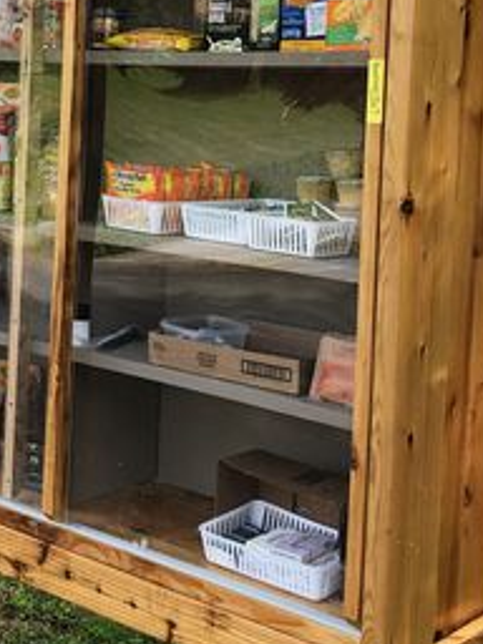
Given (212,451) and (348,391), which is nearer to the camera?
(348,391)

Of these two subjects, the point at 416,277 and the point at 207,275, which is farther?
the point at 207,275

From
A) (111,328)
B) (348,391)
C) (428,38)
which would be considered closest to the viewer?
(428,38)

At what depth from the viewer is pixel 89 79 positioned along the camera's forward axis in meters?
2.65

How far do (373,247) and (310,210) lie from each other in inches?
18.6

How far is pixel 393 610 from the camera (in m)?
2.16

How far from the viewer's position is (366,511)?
7.12 ft

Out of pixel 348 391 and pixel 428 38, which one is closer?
pixel 428 38

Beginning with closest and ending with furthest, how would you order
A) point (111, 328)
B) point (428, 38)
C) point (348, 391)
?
point (428, 38) < point (348, 391) < point (111, 328)

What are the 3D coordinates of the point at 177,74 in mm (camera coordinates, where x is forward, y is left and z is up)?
(2776, 147, 571)

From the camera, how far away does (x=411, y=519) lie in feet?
7.12

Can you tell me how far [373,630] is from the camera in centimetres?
217

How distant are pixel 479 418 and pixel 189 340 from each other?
2.05ft

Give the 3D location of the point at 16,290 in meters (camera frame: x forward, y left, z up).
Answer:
(2.80, 0.52, 0.07)

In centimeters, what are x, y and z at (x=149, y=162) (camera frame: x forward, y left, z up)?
(290, 22, 38)

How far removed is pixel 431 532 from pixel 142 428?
0.97 meters

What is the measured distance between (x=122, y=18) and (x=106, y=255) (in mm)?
546

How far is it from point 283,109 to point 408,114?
0.66m

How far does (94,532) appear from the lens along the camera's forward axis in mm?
2676

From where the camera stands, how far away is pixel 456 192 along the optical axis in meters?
2.26

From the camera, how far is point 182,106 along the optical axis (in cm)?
284

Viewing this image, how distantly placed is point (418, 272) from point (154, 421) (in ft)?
3.80

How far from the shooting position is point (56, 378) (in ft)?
8.91
